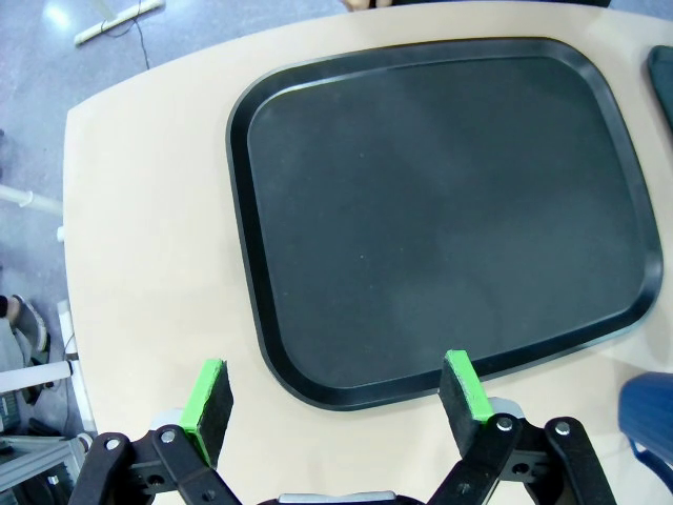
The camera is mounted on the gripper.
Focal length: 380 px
From the viewpoint of this photo, the spot at pixel 626,447 is twenty-four centimetres away.
Between the spot at pixel 62,17 and the spot at pixel 239,305, the distance is two hundred thirty-five centimetres.
Of the spot at pixel 580,93 and the spot at pixel 62,17, nearest the camera position is the spot at pixel 580,93.
Going straight from the spot at pixel 626,447 to the spot at pixel 580,93 covers thirty-three centimetres.
Relative to the camera, the spot at pixel 605,72 sits at a depth of twenty-eight centimetres.
In this image, the depth of the spot at pixel 341,17 is roughly thirty centimetres.
